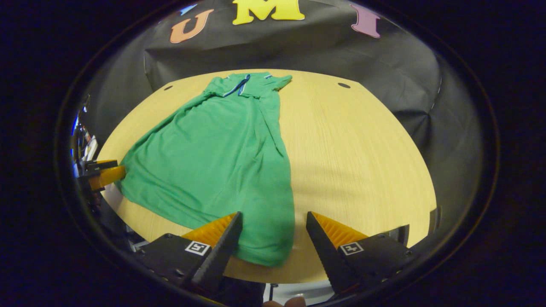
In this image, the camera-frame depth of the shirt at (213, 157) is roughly 19.8 centimetres.
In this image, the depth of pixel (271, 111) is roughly 27.4 centimetres.
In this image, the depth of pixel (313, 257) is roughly 11.7 centimetres.
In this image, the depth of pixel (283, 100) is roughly 30.9 centimetres.
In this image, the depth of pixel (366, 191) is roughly 17.0 centimetres.
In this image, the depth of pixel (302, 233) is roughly 13.8 centimetres.
